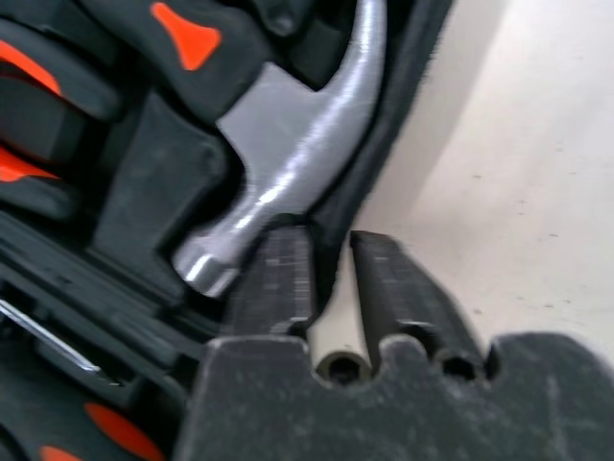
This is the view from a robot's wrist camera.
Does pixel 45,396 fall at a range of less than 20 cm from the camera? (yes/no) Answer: Yes
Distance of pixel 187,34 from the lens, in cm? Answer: ~10.1 cm
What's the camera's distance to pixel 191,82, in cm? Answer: ~10.3 cm
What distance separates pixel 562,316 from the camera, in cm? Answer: ~11.8 cm
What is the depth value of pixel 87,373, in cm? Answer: ~11.8 cm
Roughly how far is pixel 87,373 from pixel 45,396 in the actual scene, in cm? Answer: ~1.8 cm
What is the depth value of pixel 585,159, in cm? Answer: ~10.8 cm
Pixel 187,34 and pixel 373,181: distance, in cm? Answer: ~6.4 cm
